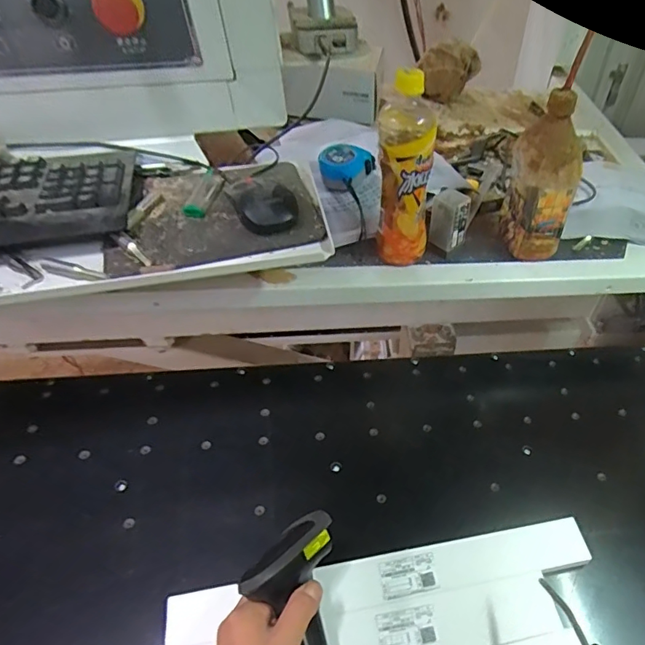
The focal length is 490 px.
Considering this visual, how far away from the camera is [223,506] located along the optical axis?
0.569 meters

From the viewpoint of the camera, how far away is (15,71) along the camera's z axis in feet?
2.017

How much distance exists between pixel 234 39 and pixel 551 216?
41.2 cm

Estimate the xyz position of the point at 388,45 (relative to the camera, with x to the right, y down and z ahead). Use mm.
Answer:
(312, -1140, 2235)

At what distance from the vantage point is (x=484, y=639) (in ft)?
1.357

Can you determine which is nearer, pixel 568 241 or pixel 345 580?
pixel 345 580

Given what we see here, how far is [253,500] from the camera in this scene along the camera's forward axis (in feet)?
1.874

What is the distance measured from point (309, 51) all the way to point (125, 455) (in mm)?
545

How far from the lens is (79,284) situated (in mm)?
521

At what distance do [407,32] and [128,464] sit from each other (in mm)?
2106

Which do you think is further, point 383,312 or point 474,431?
point 383,312

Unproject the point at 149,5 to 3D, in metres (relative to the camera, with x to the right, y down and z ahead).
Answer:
(-0.162, -0.309, 0.585)

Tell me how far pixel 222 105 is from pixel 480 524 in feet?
1.909

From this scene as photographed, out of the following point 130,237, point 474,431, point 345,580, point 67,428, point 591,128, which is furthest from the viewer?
point 591,128

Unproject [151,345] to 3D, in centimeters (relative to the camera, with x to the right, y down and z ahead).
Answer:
(-34.4, 6.3, 111.2)

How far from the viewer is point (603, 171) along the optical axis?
0.782 meters

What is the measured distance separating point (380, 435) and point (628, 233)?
0.477m

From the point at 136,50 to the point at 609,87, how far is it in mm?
1275

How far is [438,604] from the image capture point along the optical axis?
0.445 m

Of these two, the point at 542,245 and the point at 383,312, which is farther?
the point at 383,312

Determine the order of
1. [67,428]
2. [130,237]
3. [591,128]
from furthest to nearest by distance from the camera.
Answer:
[591,128], [67,428], [130,237]

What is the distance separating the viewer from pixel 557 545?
1.541 ft

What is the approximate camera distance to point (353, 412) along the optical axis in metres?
0.651
